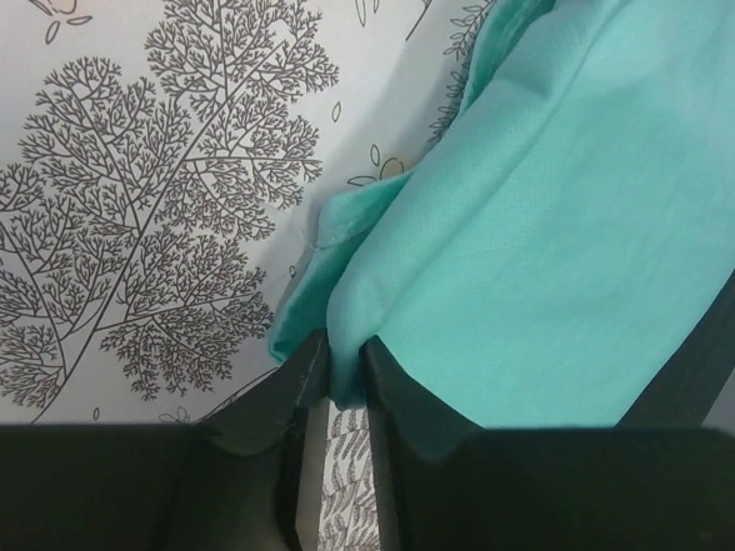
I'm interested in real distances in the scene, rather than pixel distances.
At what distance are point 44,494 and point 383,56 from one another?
0.476 feet

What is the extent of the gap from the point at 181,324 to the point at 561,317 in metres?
0.143

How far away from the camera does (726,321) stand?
351mm

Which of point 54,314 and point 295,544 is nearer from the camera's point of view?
point 295,544

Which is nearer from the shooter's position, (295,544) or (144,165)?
(295,544)

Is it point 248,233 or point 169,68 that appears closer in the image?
point 169,68

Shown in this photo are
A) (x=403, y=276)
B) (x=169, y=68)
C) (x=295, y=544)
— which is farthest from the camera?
(x=403, y=276)

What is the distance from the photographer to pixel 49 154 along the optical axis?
4.39 inches

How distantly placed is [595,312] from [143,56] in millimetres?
186

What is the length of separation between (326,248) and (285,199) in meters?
0.019

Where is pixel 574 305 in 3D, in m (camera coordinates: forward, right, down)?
(0.197, 0.082, 0.012)

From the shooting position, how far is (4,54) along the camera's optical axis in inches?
4.00

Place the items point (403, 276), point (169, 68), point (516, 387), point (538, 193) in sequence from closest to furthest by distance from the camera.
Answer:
point (169, 68) < point (403, 276) < point (538, 193) < point (516, 387)

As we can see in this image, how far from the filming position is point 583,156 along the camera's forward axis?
173 millimetres

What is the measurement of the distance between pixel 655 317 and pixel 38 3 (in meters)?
0.248

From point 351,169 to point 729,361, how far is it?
0.373 meters

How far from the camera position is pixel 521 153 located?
141 millimetres

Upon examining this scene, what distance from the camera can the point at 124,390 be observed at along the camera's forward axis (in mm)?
139

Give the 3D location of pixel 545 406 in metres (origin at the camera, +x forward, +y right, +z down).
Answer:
(0.212, 0.077, 0.057)

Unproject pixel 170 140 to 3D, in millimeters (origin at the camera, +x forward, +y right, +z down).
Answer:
(125, -51, -35)

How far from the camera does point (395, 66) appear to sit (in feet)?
0.497

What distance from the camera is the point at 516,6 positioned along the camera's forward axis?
0.531 ft

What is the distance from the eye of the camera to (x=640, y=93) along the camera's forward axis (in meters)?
0.175
